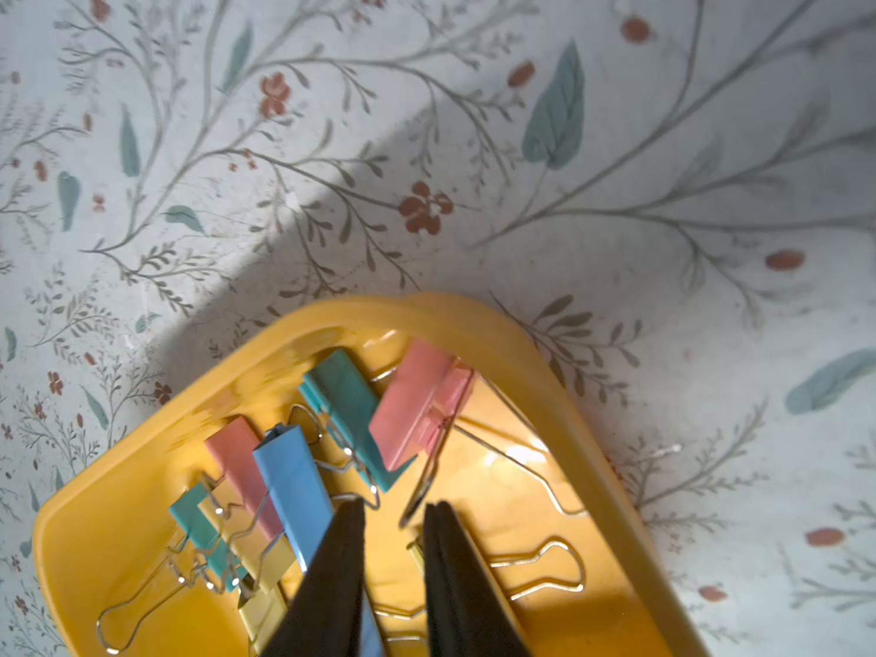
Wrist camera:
Q1. Give the distance from the end effector fingertips to the pink clip at pixel (232, 444). (in mm) Number only.
A1. 118

Q2. What is the separation between the fingertips and the teal binder clip at pixel (334, 388)? (in mm) Number only.
A2. 64

